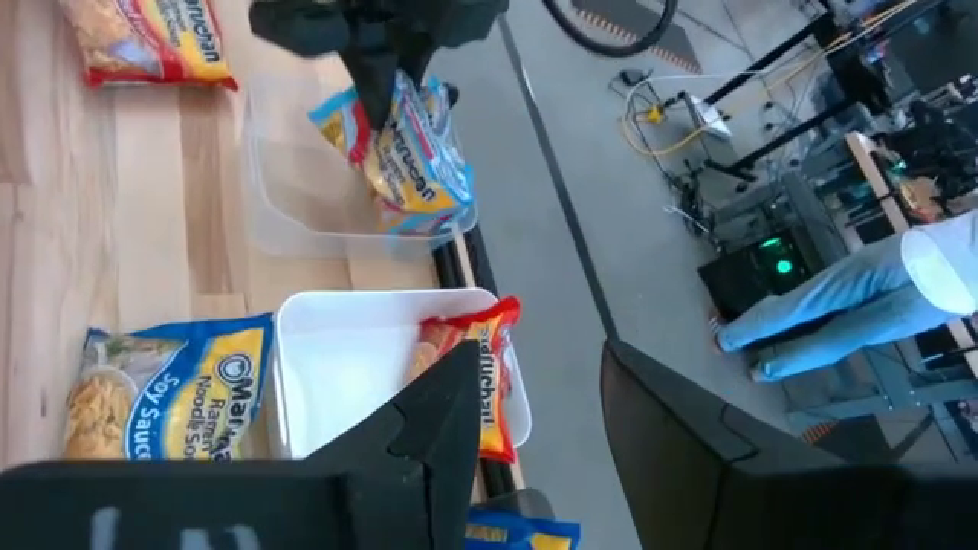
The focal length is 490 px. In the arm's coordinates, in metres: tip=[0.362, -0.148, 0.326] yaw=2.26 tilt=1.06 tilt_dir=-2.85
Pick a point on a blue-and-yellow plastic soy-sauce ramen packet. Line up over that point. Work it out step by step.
Blue-and-yellow plastic soy-sauce ramen packet: pixel (164, 399)
Going straight down, the gripper lands at: (235, 519)
Error right in the image ~ -0.067 m
Error up in the image ~ 0.057 m
Image right, in the arm's axes = (cos(yaw), sin(yaw)) = (cos(2.26), sin(2.26)) = (-0.636, 0.772)
Image up, in the arm's axes = (-sin(yaw), cos(yaw)) = (-0.772, -0.636)
Move = error right * image right + error up * image up = -0.067 * (-0.636, 0.772) + 0.057 * (-0.772, -0.636) = (-0.001, -0.088) m
Target = tip + move = (0.362, -0.148) + (-0.001, -0.088) = (0.361, -0.236) m
Length of the move = sqrt((-0.001)**2 + (-0.088)**2) = 0.088 m
Lined up to begin with (within 0.02 m)? 0.088 >= 0.02, so no
